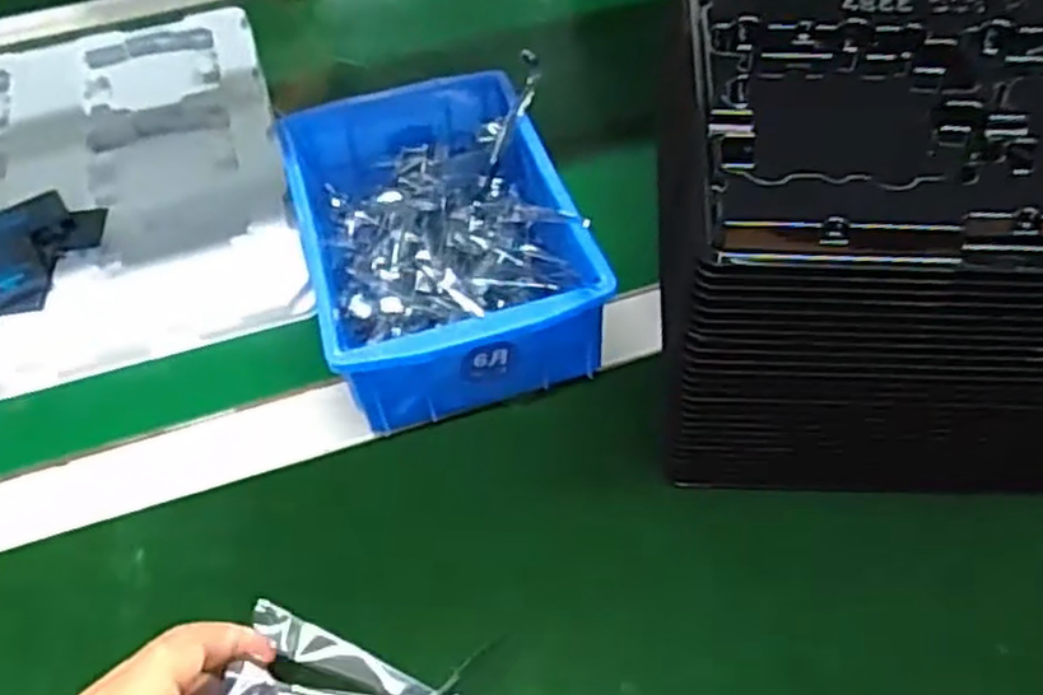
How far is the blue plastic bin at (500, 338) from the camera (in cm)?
46.1
